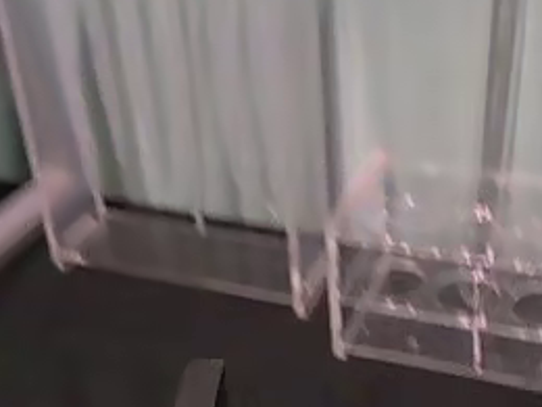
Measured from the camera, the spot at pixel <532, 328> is 376 mm away.
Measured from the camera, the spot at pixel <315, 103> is 439 mm away.
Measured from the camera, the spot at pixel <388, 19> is 402 mm away.
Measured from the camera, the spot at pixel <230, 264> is 464 mm away.
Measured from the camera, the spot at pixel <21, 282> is 470 mm away.
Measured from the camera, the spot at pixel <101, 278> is 467 mm away.
